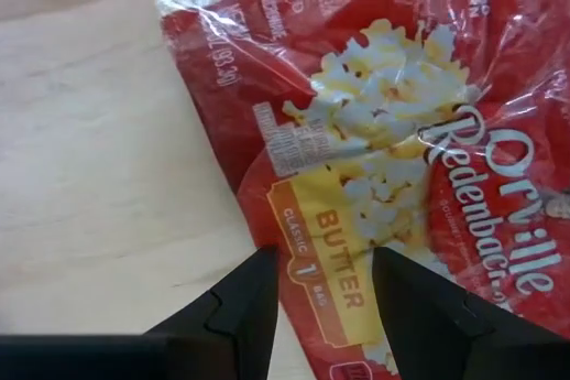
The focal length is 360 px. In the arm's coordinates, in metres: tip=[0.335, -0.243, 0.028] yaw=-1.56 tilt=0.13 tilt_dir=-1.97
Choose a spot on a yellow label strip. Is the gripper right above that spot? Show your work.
Yellow label strip: at (325, 238)
Spot straight below the gripper: (325, 264)
Error right in the image ≈ -0.002 m
Error up in the image ≈ 0.011 m
Image right, in the arm's axes = (cos(yaw), sin(yaw)) = (cos(-1.56), sin(-1.56)) = (0.011, -1.000)
Image up, in the arm's axes = (-sin(yaw), cos(yaw)) = (1.000, 0.011)
Move = error right * image right + error up * image up = -0.002 * (0.011, -1.000) + 0.011 * (1.000, 0.011) = (0.011, 0.002) m
Goal = tip + move = (0.335, -0.243) + (0.011, 0.002) = (0.346, -0.241) m
Distance to move = sqrt(0.011^2 + 0.002^2) = 0.011 m
Lined up (within 0.02 m)? 0.011 < 0.02, so yes
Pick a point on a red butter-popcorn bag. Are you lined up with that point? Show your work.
Red butter-popcorn bag: at (434, 143)
Spot straight below the gripper: (325, 264)
Error right in the image ≈ 0.025 m
Error up in the image ≈ 0.039 m
Image right, in the arm's axes = (cos(yaw), sin(yaw)) = (cos(-1.56), sin(-1.56)) = (0.011, -1.000)
Image up, in the arm's axes = (-sin(yaw), cos(yaw)) = (1.000, 0.011)
Move = error right * image right + error up * image up = 0.025 * (0.011, -1.000) + 0.039 * (1.000, 0.011) = (0.039, -0.025) m
Goal = tip + move = (0.335, -0.243) + (0.039, -0.025) = (0.374, -0.268) m
Distance to move = sqrt(0.039^2 + (-0.025)^2) = 0.046 m
Lined up (within 0.02 m)? 0.046 >= 0.02, so no
